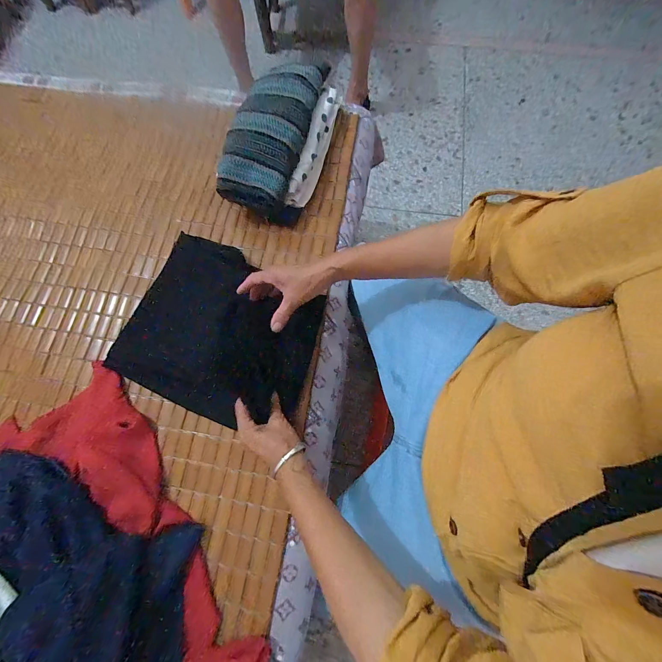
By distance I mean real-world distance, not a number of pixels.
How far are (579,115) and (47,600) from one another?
209.8 centimetres

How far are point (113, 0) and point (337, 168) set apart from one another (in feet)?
5.85

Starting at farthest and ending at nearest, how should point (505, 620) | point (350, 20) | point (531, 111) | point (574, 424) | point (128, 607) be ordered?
1. point (531, 111)
2. point (350, 20)
3. point (128, 607)
4. point (505, 620)
5. point (574, 424)

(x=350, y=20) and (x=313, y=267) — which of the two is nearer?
(x=313, y=267)

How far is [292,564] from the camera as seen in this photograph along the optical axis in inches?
16.76

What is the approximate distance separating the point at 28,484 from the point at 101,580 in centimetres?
17.2

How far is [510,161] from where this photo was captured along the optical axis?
3.908 ft

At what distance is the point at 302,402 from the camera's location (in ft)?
1.58

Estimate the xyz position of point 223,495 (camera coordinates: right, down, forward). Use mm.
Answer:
(-163, 248, 456)

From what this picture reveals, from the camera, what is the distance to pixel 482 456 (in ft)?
0.89

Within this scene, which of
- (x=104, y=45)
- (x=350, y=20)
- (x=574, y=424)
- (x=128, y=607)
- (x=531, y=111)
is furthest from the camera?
(x=104, y=45)

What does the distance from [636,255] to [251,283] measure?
40.3 centimetres

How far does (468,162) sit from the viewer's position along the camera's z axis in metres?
1.18

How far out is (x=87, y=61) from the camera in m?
1.59

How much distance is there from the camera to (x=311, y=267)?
406mm

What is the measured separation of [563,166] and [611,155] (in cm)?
18.8

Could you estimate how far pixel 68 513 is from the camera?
428mm

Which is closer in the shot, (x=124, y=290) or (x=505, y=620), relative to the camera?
(x=505, y=620)

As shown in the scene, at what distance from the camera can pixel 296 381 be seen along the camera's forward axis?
0.49 m

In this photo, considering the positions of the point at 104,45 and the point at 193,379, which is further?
the point at 104,45

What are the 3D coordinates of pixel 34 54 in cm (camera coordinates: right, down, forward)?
(-150.1, -139.7, 152.7)

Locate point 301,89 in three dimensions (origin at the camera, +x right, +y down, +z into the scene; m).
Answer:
(-0.053, -0.427, 0.534)

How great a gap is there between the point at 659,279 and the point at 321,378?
1.309 ft
